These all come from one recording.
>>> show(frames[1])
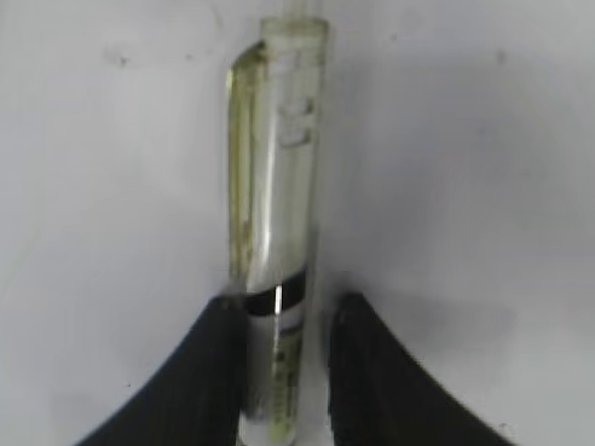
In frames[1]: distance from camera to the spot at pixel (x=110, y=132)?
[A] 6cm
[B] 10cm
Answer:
B
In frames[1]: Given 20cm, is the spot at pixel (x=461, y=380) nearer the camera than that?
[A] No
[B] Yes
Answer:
B
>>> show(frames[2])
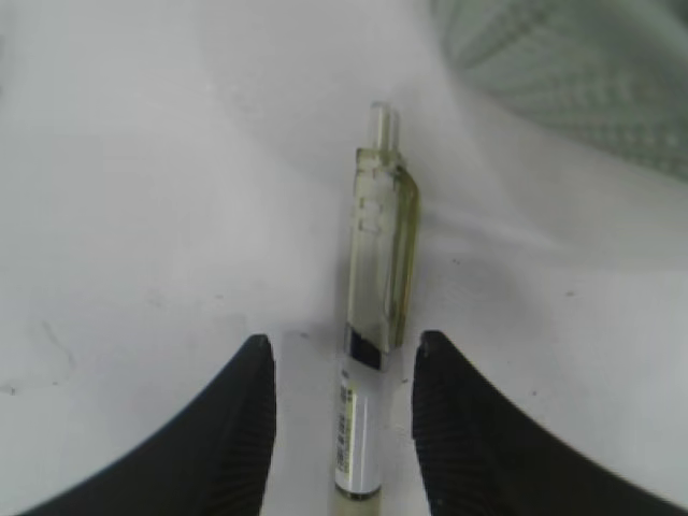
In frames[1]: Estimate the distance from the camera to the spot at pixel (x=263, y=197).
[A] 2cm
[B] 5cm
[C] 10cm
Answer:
C
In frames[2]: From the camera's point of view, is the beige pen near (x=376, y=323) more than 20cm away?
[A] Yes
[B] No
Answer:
B
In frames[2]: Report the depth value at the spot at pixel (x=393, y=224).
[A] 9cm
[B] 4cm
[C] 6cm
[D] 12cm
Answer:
D
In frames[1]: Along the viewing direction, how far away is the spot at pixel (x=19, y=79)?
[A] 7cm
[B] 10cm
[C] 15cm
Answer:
B
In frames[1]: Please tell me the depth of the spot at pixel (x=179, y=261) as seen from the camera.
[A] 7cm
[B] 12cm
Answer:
B
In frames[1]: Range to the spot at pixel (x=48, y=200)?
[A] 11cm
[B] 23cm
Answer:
A
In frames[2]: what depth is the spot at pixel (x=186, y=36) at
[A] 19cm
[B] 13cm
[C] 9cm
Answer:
B
